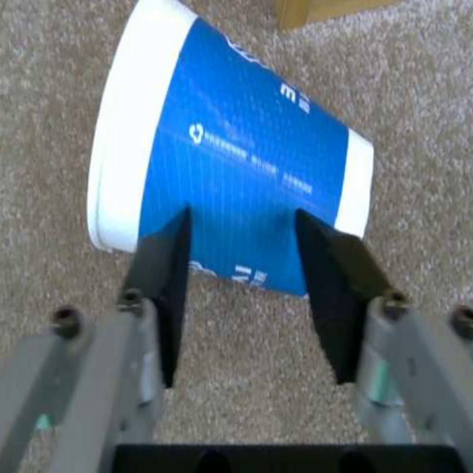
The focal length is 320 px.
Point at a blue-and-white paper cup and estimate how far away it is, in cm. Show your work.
Location: (202, 130)
Edges: (99, 115), (370, 179)
Size in pixels = sqrt((370 - 99)**2 + (179 - 115)**2) = 278 px
True size ~ 11.5 cm
Depth = focal length * true size / size in pixels = 320 * 11.5 / 278 = 13.2 cm
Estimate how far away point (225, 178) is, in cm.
12.5
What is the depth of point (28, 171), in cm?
19.2
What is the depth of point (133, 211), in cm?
12.6
